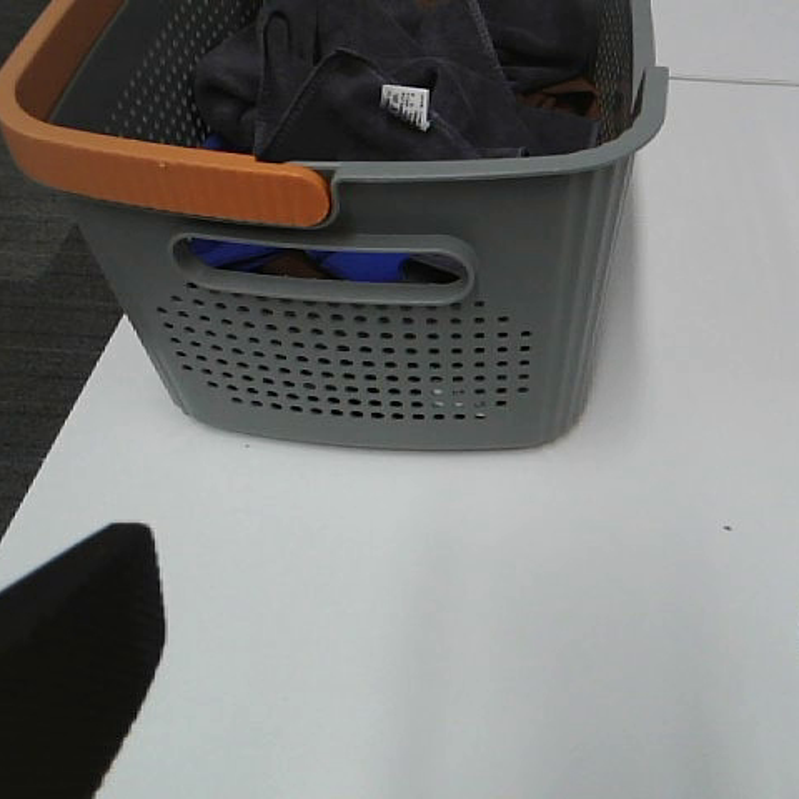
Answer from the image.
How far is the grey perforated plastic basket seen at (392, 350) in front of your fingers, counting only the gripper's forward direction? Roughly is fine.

24 cm

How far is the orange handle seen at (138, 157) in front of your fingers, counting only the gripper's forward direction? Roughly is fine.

19 cm

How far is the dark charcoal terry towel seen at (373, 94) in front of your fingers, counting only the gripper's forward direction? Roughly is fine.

35 cm

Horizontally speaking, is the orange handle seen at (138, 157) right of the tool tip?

no

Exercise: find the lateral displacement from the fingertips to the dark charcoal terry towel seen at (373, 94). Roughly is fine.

5 cm left

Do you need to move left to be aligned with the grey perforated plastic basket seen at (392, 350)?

yes

